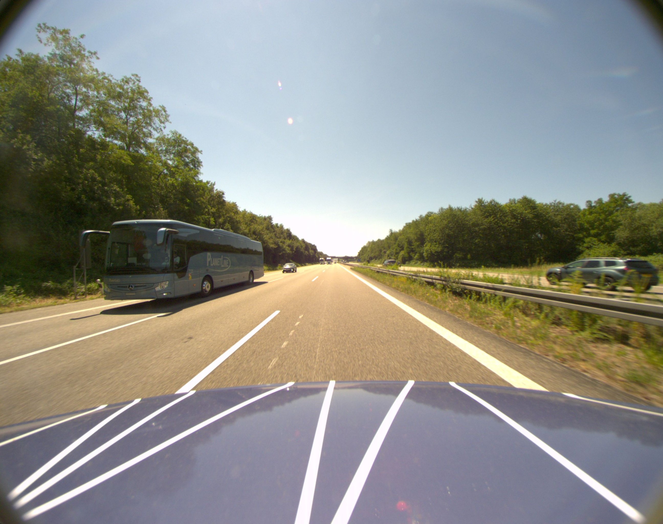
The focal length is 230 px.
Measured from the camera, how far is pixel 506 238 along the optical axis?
57095mm

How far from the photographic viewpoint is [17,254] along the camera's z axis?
13154 millimetres

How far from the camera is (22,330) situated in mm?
6597

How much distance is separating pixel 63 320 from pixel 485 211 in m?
73.9

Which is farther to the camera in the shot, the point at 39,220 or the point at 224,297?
the point at 39,220

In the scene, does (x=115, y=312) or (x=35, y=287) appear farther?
(x=35, y=287)

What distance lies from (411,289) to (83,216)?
24.0 m

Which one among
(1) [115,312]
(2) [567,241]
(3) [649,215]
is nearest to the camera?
(1) [115,312]

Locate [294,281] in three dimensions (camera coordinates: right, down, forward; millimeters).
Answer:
(-3376, 1489, 20272)

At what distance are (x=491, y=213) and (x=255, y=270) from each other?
64.2 m

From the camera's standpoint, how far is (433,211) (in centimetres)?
7379

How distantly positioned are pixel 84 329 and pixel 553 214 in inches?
3317

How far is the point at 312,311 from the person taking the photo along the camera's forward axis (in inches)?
309

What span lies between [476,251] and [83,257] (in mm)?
73616

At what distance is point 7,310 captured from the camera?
10.1 metres

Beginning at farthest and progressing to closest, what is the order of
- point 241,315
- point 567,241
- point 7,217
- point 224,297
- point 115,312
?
point 567,241, point 7,217, point 224,297, point 115,312, point 241,315

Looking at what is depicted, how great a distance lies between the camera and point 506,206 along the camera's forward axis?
60.7 meters

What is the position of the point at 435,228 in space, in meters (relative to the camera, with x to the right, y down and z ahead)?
(29.71, -10.32, 67.55)

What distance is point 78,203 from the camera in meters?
16.2

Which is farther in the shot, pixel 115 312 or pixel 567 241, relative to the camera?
pixel 567 241

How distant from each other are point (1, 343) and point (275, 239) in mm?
64351

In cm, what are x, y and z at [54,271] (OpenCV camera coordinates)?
(-1737, 42, 1454)

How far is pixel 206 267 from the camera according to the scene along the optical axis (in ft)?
37.2
